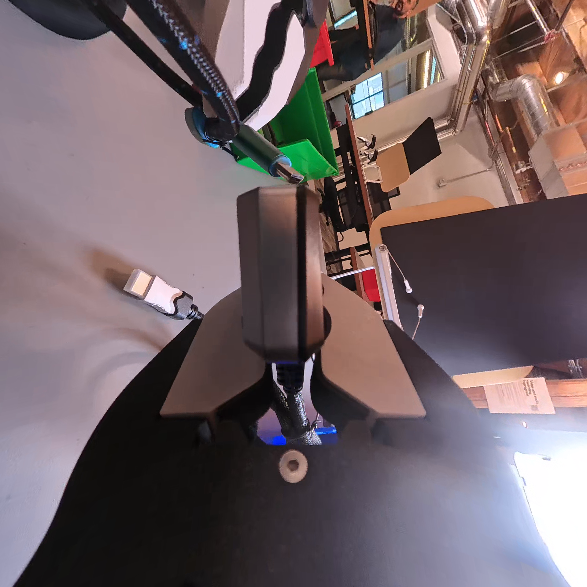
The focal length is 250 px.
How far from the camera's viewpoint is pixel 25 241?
122mm

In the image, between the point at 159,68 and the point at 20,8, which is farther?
the point at 20,8

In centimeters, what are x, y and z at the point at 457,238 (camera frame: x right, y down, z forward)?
(30.4, -10.2, 45.7)

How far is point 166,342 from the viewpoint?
0.607ft

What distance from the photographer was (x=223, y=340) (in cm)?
8.5

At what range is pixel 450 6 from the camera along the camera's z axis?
3620 millimetres

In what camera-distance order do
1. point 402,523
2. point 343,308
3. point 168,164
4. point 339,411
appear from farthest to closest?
point 168,164
point 343,308
point 339,411
point 402,523

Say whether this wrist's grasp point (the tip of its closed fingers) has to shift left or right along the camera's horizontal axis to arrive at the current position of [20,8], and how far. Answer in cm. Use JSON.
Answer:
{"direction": "left", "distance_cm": 15.3}

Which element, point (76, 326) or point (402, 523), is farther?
point (76, 326)

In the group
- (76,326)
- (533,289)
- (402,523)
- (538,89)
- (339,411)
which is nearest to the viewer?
(402,523)

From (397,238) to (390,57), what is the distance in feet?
19.919

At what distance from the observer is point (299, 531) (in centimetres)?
4.1

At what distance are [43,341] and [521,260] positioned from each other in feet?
2.061

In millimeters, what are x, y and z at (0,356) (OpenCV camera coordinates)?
(-128, 27, 108)

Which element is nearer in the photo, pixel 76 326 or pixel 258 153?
pixel 258 153

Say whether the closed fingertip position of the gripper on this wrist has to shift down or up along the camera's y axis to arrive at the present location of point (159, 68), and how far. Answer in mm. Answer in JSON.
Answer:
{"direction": "up", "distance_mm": 94}

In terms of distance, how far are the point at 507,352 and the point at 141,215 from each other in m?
0.569

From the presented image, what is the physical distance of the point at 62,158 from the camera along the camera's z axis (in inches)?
5.67

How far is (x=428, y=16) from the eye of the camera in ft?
14.163

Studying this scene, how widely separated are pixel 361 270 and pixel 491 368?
284 mm

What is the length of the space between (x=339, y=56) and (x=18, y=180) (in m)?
3.849

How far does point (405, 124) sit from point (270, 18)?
584.7 centimetres

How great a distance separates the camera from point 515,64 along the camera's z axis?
361.9 centimetres

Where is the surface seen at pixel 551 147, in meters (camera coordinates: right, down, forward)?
(2.649, -1.503, 2.530)

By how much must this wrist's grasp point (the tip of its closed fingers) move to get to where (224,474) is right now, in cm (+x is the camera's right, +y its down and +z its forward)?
(-1.3, 4.4, -9.6)

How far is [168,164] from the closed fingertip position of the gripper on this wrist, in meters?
0.172

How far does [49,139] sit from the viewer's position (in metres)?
0.140
